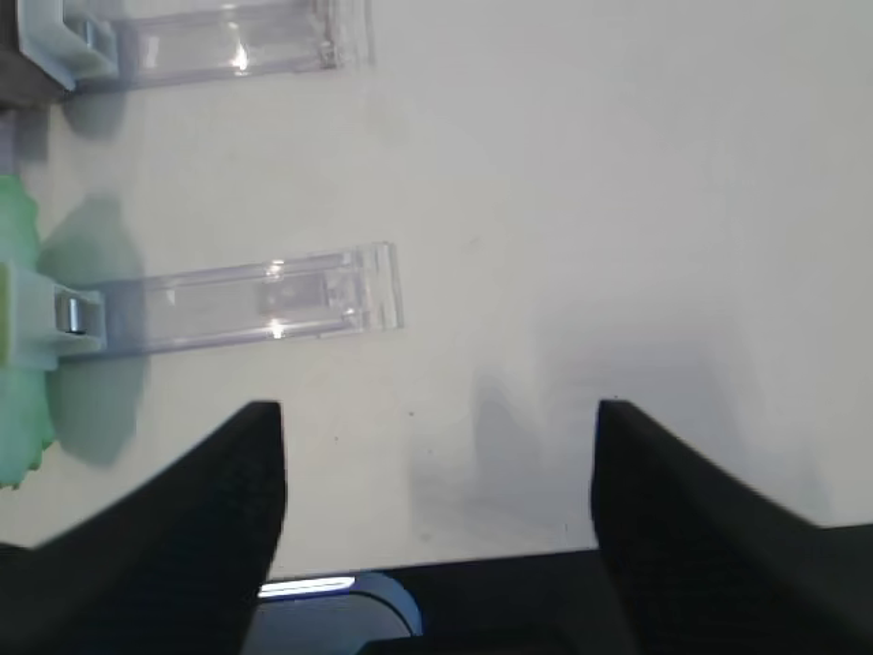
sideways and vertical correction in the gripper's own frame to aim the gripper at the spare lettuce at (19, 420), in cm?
Left 15.5 cm, down 6.3 cm.

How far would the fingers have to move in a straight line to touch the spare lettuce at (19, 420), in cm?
About 20.1 cm.

